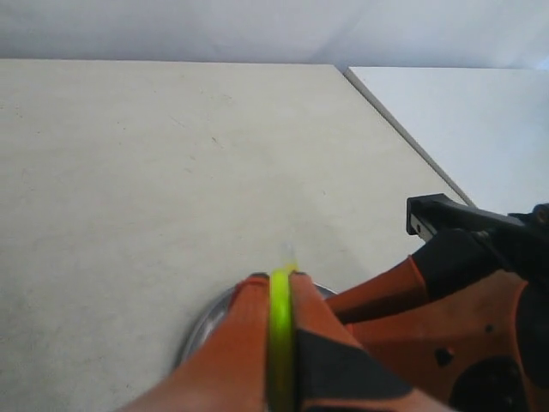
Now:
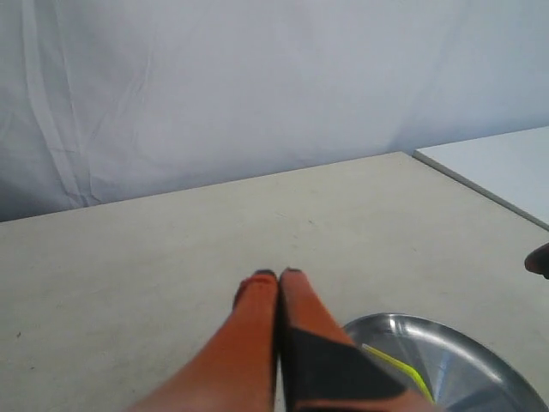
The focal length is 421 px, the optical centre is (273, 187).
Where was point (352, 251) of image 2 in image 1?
[257, 185]
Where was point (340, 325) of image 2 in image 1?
[225, 284]
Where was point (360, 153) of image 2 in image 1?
[289, 57]
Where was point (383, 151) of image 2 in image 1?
[313, 60]
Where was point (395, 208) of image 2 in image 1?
[314, 137]
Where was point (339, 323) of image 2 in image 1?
[224, 280]
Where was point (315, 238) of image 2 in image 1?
[216, 162]
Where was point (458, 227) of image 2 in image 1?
[371, 171]
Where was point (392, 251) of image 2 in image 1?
[300, 192]
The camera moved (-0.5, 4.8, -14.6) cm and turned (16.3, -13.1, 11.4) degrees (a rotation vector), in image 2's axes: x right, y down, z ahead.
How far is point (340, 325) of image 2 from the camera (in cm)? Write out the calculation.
Same point in image 1: (225, 284)
Lens distortion: small
Corrected for the turn = (225, 284) rotated by (-16.3, 13.1, -11.4) degrees = (358, 422)
Disparity in y = 422 − 325 = 97 px
Pixels from centre = 422 − 187 = 235 px
Depth = (focal length × move down − pixels from centre × move ahead) ÷ disparity = (421 × 4.8 − 235 × (-14.6)) ÷ 97 = (2020.8 − (-3431)) ÷ 97 = 5451.8 ÷ 97 = 56.2 cm
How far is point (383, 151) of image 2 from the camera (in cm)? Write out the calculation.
Same point in image 1: (313, 60)
Lens distortion: small
Corrected for the turn = (313, 60) rotated by (-16.3, 13.1, -11.4) degrees = (395, 166)
Disparity in y = 166 − 151 = 15 px
Pixels from centre = 166 − 187 = -21 px
Depth = (focal length × move down − pixels from centre × move ahead) ÷ disparity = (421 × 4.8 − (-21) × (-14.6)) ÷ 15 = (2020.8 − 306.6) ÷ 15 = 1714.2 ÷ 15 = 114.3 cm
